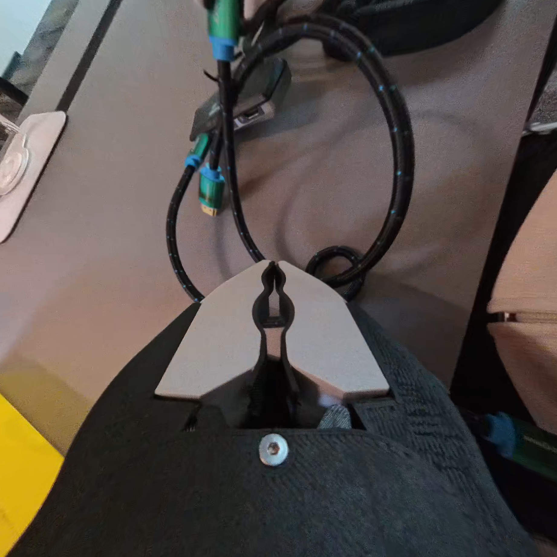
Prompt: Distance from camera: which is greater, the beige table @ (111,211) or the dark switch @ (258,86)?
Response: beige table

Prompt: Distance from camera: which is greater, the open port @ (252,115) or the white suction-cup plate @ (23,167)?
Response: white suction-cup plate

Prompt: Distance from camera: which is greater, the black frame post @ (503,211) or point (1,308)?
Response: point (1,308)

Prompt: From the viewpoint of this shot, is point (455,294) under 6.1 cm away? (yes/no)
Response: No

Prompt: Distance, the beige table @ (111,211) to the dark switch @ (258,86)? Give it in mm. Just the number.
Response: 207

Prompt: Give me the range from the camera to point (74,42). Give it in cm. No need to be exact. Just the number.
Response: 45

